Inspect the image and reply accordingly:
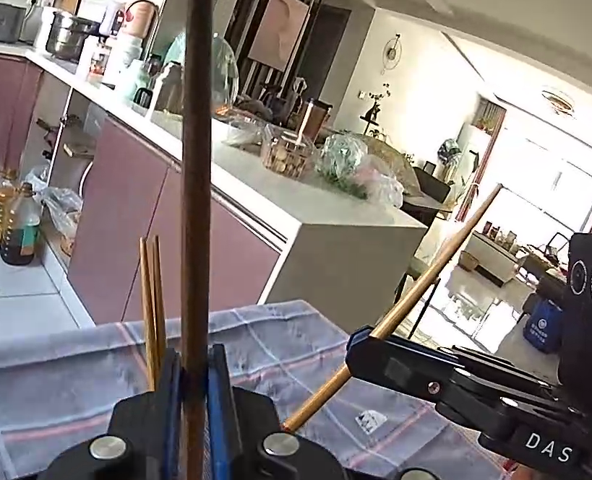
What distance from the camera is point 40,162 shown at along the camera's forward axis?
5.594ft

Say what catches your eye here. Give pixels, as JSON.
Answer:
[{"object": "dark brown chopstick", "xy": [198, 182]}]

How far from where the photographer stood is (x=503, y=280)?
4.587m

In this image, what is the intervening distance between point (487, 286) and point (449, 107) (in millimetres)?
2824

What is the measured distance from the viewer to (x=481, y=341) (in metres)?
3.937

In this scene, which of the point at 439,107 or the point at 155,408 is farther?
the point at 439,107

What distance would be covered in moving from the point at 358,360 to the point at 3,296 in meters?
1.628

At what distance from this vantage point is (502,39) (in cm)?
373.0

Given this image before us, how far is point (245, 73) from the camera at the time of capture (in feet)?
11.951

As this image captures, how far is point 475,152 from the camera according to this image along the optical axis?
650.3 centimetres

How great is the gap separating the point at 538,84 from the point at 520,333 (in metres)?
3.167

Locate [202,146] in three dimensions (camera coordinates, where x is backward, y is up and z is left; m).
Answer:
(-0.092, 0.020, 0.019)

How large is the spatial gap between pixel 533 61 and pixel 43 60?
13.600 feet

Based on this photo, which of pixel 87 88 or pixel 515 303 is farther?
pixel 515 303

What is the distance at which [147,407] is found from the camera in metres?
0.090

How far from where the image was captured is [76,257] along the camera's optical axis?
1449mm

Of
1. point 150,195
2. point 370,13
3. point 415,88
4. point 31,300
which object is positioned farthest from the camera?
point 415,88

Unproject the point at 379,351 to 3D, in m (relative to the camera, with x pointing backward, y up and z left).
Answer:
(-0.180, -0.045, -0.036)
